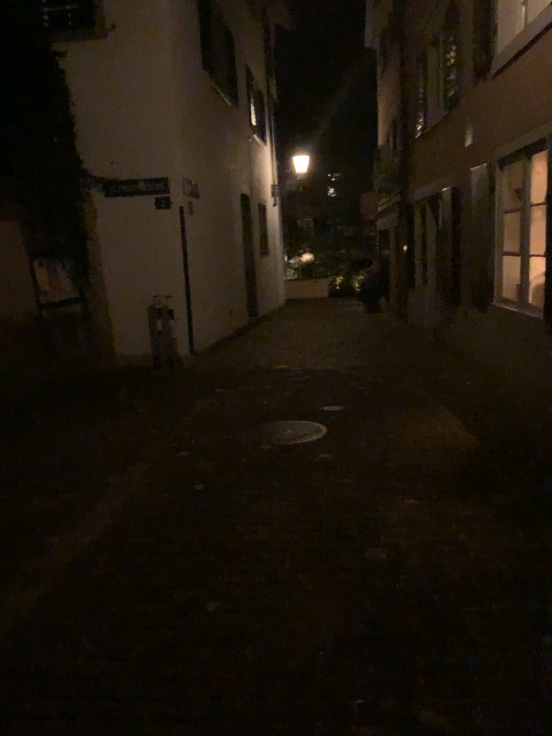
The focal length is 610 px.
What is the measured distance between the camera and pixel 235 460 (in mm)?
4602

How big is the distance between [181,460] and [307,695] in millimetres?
2705

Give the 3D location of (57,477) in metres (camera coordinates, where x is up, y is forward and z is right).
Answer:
(-0.84, 4.40, -1.56)

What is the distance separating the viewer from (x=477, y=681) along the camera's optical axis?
6.95 feet

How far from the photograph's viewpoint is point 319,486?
13.1ft

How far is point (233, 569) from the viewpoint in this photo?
9.94 ft

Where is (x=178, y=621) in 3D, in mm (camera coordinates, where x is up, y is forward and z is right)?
(-1126, 2645, -416)

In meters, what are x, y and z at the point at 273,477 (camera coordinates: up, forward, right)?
(-0.81, 4.21, -0.01)

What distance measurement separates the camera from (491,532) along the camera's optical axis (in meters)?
3.17

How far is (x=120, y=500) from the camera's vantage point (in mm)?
3965

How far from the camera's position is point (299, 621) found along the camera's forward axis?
2.56 metres

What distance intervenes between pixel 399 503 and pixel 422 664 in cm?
143

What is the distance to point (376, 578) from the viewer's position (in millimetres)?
2848

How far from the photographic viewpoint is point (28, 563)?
3238mm
